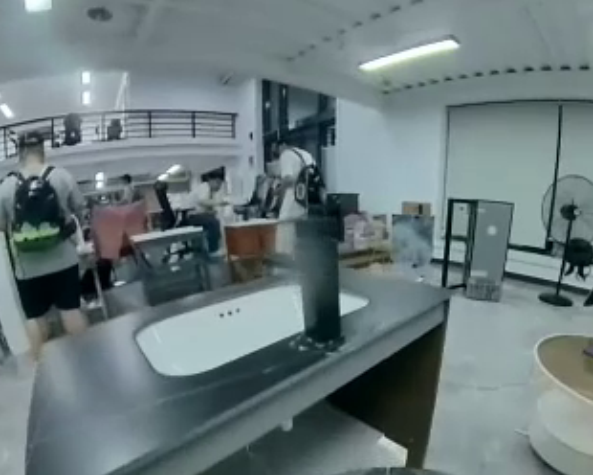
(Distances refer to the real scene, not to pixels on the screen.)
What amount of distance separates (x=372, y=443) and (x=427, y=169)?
178.11 inches

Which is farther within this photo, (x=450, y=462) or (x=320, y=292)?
(x=450, y=462)

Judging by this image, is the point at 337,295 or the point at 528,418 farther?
the point at 528,418

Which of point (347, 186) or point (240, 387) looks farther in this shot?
point (347, 186)

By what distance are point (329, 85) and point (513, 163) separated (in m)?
2.87

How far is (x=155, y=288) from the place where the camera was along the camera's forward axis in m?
3.21

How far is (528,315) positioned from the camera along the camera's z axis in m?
2.05

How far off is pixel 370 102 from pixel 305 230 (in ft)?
16.72

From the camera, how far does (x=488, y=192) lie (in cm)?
376.9

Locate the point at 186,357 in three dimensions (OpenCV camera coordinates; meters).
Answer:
(-0.188, 0.183, 0.453)

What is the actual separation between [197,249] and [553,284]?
466.7 centimetres

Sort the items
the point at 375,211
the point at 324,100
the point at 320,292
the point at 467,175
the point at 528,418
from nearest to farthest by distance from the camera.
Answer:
the point at 320,292
the point at 528,418
the point at 467,175
the point at 375,211
the point at 324,100

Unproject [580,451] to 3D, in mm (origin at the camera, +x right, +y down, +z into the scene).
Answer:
(923, 668, 467)

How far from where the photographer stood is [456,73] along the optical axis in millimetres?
3694

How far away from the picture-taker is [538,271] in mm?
3065

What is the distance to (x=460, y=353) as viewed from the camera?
157.4cm

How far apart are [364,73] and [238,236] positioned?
2918 millimetres

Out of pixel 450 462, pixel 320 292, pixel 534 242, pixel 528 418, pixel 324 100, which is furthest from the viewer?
pixel 324 100

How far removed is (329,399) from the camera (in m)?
0.99

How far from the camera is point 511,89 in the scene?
128.73 inches

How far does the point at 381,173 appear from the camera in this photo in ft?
16.96

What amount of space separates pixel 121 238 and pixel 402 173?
4.17m

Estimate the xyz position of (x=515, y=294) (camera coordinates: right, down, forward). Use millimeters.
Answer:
(2490, 528, 2656)
